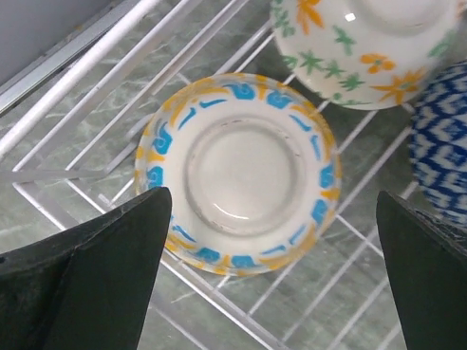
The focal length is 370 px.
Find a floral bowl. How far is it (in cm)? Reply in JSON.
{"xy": [372, 8], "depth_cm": 18.5}
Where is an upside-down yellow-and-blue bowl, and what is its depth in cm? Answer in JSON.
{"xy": [236, 173], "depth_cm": 17.7}
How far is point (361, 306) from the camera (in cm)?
27.9
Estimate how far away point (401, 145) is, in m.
0.29
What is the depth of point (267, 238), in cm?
18.1
